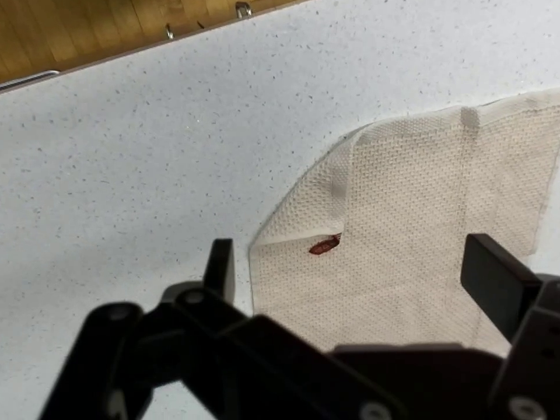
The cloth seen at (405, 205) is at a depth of 44.0cm.
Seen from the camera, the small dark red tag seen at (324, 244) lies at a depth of 43.5cm.
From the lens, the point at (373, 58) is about 36.8cm away.
